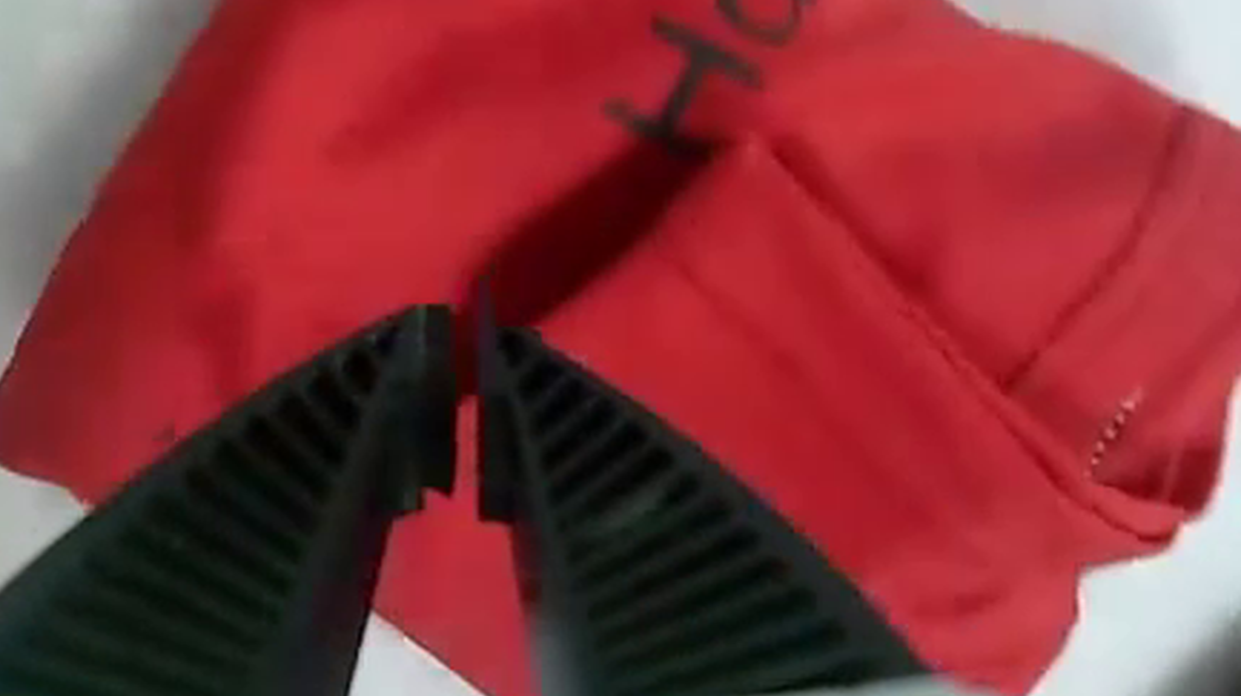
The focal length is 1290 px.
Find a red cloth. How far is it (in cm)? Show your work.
Pixel: (944, 279)
Edge pixels: (217, 12), (1098, 561)
Span in the image = sqrt((1098 - 217)^2 + (561 - 12)^2) = 1038 px
True span: about 15.0 cm
Depth = focal length * true span / span in the image = 1290 * 15.0 / 1038 = 18.6 cm
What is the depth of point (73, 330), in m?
0.181
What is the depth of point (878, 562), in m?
0.183
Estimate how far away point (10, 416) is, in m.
0.180
